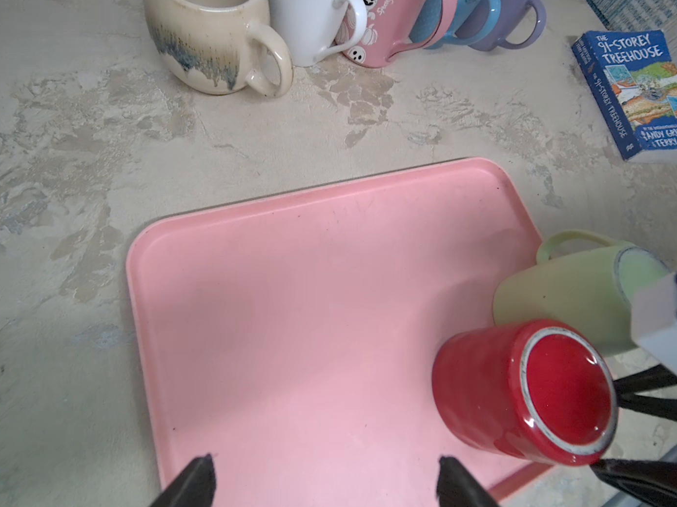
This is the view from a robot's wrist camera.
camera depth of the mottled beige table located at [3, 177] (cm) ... 24.5
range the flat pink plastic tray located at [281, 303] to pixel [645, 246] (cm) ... 44.1
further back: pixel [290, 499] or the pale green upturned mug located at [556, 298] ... pale green upturned mug located at [556, 298]
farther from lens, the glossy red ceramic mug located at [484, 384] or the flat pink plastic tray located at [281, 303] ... flat pink plastic tray
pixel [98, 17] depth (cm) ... 31.7
